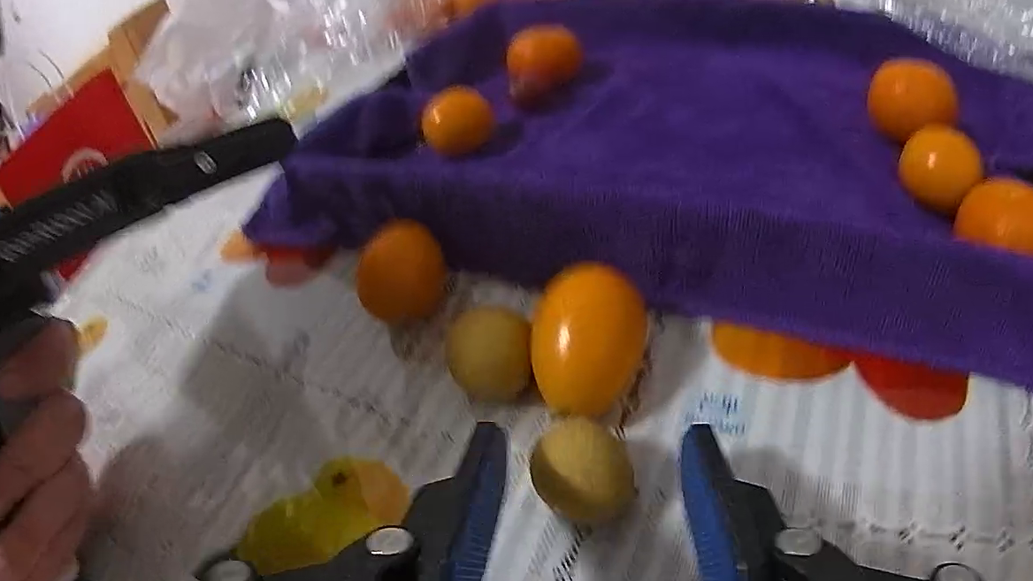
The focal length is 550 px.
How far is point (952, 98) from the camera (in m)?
0.18
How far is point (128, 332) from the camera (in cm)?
21.2
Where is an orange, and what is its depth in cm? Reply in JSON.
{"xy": [403, 266], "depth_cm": 17.1}
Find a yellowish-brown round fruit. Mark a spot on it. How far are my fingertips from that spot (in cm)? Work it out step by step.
Where the fingertips would meet: pixel (597, 449), depth ≈ 12.9 cm
Yellowish-brown round fruit: pixel (486, 341), depth ≈ 14.8 cm
Ahead = object depth - fingertip depth = 14.8 - 12.9 = 1.9 cm
Right of the fingertips ≈ -3.0 cm
Down from the fingertips ≈ -2.5 cm
Straight-line distance = √(ahead² + right² + down²) = √(1.9² + (-3.0)² + (-2.5)²) = 4.3 cm
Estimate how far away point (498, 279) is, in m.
0.19
